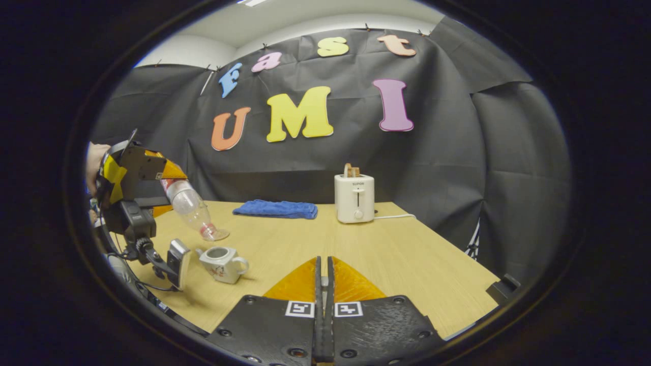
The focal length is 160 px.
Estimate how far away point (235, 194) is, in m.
0.85
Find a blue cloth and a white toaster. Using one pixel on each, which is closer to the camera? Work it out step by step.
Blue cloth: pixel (292, 210), depth: about 64.7 cm
White toaster: pixel (353, 188), depth: about 50.3 cm
Comparison: 50.3 < 64.7
Closer: white toaster
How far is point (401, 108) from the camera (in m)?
0.59
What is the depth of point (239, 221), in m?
0.54
